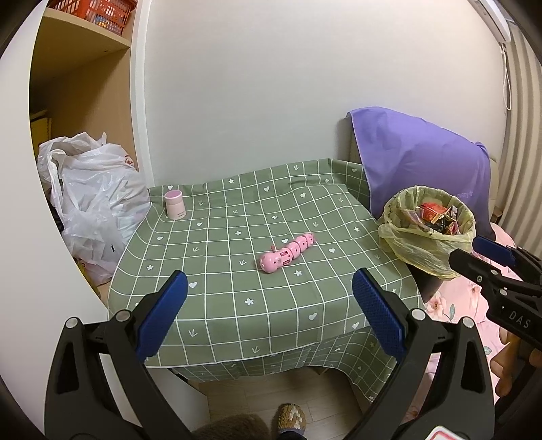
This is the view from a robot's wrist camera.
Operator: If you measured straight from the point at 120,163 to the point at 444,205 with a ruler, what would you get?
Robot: Around 0.802 metres, point to point.
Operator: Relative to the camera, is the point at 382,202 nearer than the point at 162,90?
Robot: No
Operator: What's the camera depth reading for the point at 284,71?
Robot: 0.459 metres.
